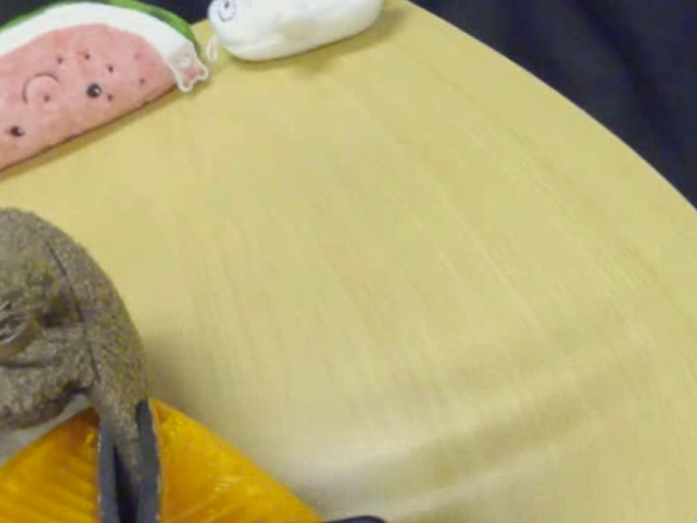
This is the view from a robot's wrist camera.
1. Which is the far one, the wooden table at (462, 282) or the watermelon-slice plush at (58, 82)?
The watermelon-slice plush.
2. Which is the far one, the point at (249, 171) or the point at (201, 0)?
The point at (201, 0).
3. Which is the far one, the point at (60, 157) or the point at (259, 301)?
The point at (60, 157).
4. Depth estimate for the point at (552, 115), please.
Approximately 41.5 cm.
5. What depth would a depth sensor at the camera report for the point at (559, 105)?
Approximately 42.2 cm.
